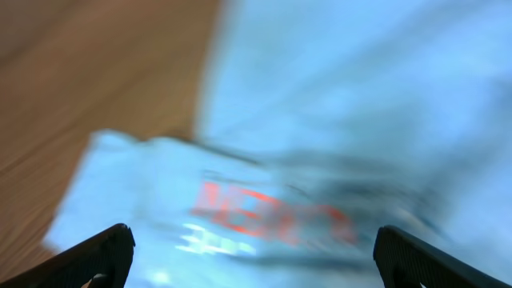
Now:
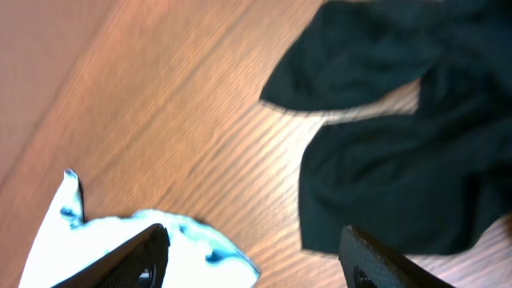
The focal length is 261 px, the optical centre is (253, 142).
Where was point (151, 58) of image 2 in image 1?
out of view
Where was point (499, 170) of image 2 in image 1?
out of view
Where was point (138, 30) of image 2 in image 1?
out of view
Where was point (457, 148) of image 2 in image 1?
out of view
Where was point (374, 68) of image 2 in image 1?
out of view
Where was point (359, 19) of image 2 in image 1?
out of view
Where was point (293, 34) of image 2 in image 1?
out of view
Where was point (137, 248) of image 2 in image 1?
on the gripper
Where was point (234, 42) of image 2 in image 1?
out of view
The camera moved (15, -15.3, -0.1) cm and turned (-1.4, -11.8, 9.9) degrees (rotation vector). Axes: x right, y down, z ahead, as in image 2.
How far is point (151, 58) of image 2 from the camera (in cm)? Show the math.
In image 1: out of view, so can't triangulate
Depth by eye ≈ 33.0 cm
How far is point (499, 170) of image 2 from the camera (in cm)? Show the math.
In image 1: out of view, so can't triangulate
Depth by eye ≈ 18.2 cm
